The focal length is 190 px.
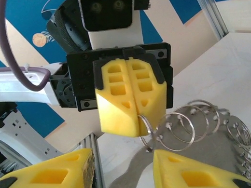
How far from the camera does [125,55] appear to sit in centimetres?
16.0

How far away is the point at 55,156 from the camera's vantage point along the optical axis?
495 mm

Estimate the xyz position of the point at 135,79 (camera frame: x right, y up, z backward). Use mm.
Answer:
(7, 10, -138)

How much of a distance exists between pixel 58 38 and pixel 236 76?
527 mm

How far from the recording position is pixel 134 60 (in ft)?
0.504

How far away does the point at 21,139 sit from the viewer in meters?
0.424

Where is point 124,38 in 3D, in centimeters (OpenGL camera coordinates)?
(-0.1, 5.3, -18.0)

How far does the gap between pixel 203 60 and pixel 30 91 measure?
64.2 centimetres

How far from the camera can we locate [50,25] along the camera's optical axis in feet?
0.781

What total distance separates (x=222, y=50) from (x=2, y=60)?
2.674ft

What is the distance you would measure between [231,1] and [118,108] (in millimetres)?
762

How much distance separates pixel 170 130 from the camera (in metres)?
0.130

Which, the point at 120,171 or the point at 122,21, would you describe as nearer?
the point at 122,21

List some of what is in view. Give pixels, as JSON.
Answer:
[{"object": "pinched ring", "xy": [148, 125]}]

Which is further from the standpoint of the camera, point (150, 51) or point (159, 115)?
point (150, 51)

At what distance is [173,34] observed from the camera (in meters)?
0.788

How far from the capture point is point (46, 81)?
0.921ft

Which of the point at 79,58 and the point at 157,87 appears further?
the point at 79,58
